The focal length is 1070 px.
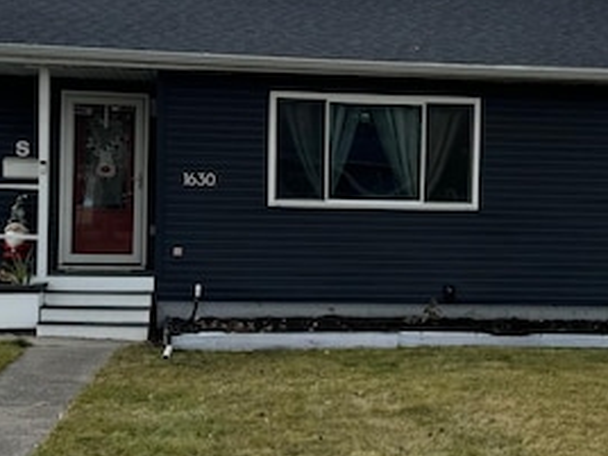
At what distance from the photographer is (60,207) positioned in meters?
12.4

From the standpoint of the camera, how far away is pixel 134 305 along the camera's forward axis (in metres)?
11.1

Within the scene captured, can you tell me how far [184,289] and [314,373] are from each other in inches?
114

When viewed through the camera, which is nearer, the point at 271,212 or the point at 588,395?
the point at 588,395

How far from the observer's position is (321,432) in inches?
260

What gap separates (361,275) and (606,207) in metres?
2.81

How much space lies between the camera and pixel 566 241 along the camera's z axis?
11.5m

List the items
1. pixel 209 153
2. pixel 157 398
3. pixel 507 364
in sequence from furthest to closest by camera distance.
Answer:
pixel 209 153 → pixel 507 364 → pixel 157 398

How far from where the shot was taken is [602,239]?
11.6 meters

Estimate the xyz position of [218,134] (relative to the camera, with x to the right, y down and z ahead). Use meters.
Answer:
(-0.88, -0.98, 11.34)

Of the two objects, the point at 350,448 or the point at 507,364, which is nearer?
the point at 350,448

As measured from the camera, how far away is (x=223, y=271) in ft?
37.4

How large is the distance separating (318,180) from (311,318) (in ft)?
4.84

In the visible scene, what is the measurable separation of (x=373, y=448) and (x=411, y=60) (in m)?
5.83

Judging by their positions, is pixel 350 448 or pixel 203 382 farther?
pixel 203 382

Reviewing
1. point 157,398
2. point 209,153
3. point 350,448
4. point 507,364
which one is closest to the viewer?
point 350,448

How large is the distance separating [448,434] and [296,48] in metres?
5.72

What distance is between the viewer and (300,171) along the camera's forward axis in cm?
1143

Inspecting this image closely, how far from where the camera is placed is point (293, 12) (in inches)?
497

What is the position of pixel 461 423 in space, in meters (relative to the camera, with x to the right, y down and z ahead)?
(1.03, 1.27, 6.88)

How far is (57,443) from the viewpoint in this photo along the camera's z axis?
247 inches

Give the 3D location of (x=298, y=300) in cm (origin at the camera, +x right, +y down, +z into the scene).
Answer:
(-5, 78, 1145)

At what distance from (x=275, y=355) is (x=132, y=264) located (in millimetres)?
3152
